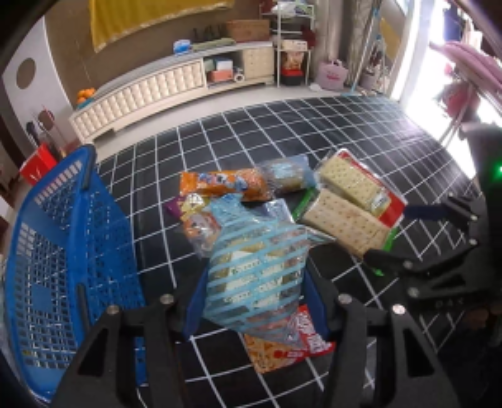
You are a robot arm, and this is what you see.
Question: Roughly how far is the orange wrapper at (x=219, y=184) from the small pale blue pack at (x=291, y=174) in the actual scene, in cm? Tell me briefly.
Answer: ~9 cm

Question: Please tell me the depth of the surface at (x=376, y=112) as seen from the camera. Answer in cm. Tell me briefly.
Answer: 40 cm, roughly.

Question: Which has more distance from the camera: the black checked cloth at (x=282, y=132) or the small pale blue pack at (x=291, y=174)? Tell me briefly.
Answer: That's the black checked cloth.

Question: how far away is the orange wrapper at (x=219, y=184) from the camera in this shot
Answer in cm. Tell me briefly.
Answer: Close to 22 cm.

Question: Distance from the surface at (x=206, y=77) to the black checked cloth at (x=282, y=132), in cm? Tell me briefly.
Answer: The distance is about 134 cm.

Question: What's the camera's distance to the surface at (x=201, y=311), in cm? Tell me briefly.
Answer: That's 9 cm.

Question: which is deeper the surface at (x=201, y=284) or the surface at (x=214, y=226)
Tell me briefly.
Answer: It would be the surface at (x=214, y=226).

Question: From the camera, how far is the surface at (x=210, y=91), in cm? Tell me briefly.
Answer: I'd say 128 cm.

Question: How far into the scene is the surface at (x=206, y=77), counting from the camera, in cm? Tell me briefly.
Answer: Roughly 122 cm from the viewpoint.

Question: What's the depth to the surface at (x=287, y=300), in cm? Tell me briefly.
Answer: The camera is 9 cm from the surface at (x=287, y=300).

